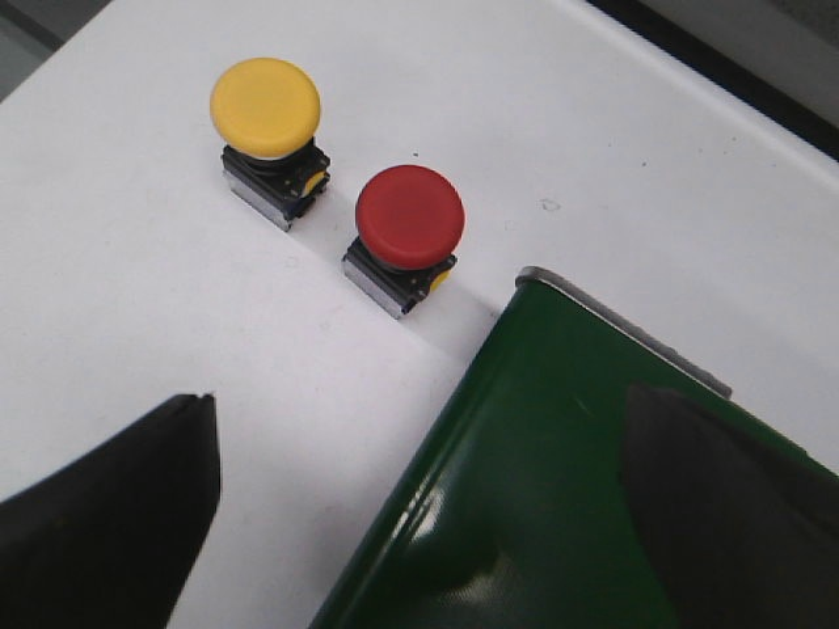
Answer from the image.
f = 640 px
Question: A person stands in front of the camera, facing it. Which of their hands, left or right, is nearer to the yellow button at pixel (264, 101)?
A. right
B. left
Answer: A

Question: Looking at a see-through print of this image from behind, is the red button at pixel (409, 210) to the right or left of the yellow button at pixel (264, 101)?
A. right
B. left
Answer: B

